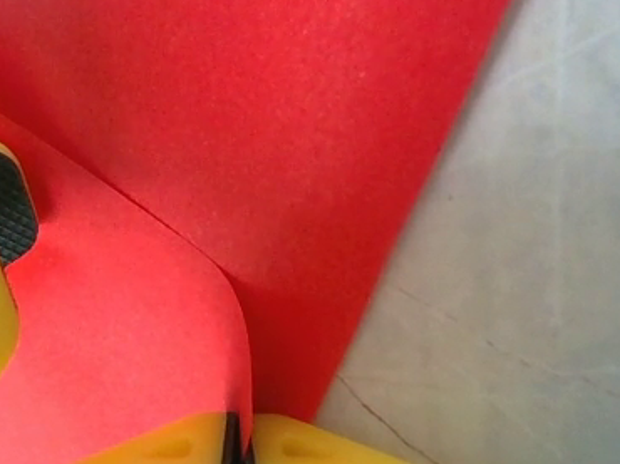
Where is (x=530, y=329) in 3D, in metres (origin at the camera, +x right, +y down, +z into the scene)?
(0.022, 0.010, 0.070)

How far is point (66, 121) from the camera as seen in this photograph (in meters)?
0.090

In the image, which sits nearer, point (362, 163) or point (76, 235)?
point (362, 163)

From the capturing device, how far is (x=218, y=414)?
0.286ft

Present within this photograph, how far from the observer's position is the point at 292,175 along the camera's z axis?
0.075 meters

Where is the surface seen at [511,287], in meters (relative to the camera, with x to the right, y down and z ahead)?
(0.020, 0.005, 0.070)

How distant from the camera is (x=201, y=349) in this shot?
92 mm

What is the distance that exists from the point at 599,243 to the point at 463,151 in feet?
0.049

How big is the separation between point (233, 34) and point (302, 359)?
4.1cm

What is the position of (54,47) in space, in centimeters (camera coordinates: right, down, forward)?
(-3.5, -2.5, 8.6)

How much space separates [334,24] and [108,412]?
7.6 cm

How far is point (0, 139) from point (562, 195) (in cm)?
8.0

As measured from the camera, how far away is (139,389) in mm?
102

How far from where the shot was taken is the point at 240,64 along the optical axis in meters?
0.073

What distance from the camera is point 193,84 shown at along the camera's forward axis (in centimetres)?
7.7

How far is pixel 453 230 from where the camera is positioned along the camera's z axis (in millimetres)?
70

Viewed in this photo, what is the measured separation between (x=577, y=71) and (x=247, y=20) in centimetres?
3.3

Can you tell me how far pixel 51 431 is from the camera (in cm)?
12.0

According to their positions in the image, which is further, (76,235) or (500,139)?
(76,235)

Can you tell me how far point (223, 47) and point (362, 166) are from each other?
2.1 centimetres
